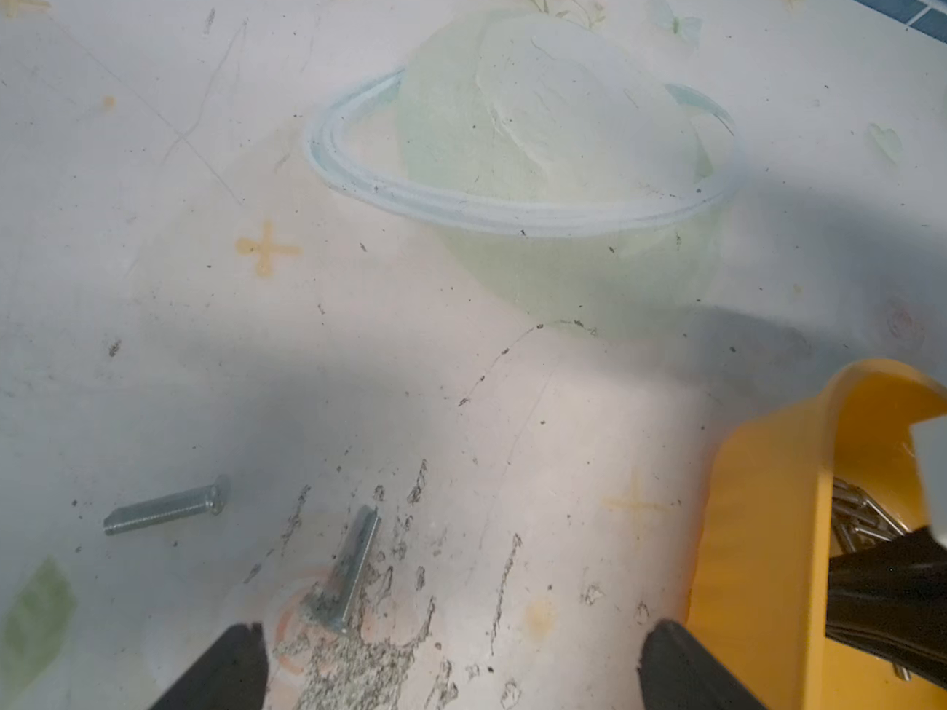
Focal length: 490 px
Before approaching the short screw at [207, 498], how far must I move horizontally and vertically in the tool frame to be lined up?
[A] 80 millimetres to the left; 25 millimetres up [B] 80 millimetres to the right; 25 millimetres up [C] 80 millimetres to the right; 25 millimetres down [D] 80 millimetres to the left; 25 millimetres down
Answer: D
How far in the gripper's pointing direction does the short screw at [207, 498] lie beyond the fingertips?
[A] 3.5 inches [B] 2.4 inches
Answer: B
